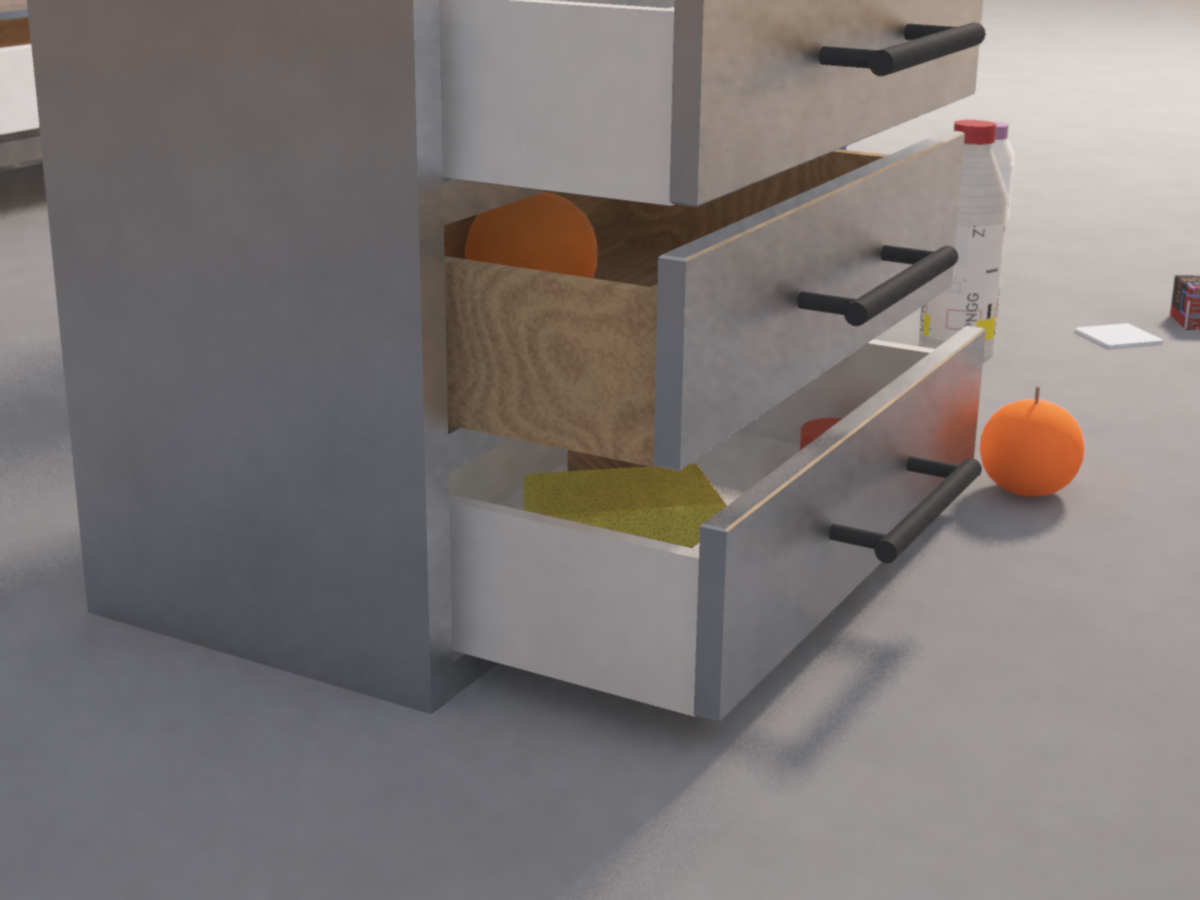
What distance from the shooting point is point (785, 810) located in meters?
0.692

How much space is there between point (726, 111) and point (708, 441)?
13.6 centimetres

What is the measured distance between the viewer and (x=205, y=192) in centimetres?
73.7

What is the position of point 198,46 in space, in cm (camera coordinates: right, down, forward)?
(-16.6, -16.7, 71.5)

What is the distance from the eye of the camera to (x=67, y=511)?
0.980 metres

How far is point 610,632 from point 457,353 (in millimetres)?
135

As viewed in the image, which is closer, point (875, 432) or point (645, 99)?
point (645, 99)

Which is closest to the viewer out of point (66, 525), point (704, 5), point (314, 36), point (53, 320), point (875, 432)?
point (704, 5)

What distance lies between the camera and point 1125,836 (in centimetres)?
67.6

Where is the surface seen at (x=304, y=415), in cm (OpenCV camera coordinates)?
(-12.8, -1.5, 74.7)

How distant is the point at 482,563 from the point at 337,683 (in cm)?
9.2

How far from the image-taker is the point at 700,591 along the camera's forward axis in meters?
0.705

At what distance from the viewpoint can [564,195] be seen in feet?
3.250

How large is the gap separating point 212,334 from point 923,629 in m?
0.368

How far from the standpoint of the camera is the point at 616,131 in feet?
2.176

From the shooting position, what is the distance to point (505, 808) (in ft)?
2.266

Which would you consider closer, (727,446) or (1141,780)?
(1141,780)
